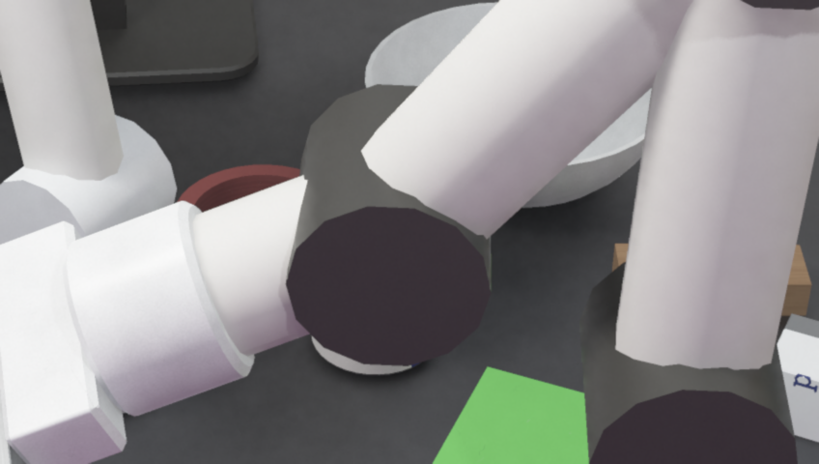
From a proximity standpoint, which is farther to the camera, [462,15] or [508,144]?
[462,15]

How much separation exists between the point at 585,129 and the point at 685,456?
0.411ft

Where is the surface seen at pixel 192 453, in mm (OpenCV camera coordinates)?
(-106, 108, 953)

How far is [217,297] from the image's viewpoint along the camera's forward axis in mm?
724

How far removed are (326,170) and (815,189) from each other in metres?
0.50

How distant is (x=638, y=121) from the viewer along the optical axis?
1147mm

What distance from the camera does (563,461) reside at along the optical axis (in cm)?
94.9

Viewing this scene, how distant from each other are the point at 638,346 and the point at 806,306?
1.228 feet

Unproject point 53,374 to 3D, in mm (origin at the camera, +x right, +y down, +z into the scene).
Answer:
(-133, 53, 730)

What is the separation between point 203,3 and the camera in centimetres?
128.3

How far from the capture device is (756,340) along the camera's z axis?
2.256ft

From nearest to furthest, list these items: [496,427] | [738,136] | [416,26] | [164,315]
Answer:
[738,136] < [164,315] < [496,427] < [416,26]

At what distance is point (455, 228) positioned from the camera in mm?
697

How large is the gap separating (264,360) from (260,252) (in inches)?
11.62

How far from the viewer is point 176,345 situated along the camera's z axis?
72.2cm

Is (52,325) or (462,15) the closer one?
(52,325)

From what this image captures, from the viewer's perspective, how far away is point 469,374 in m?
1.00

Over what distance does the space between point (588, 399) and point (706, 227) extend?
99mm

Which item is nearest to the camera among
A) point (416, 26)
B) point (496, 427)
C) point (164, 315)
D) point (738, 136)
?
point (738, 136)

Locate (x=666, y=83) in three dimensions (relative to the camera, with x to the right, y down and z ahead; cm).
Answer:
(8.4, -4.8, 63.9)

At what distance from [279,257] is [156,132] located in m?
0.47

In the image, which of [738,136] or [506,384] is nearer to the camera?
[738,136]

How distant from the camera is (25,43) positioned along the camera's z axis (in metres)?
0.87
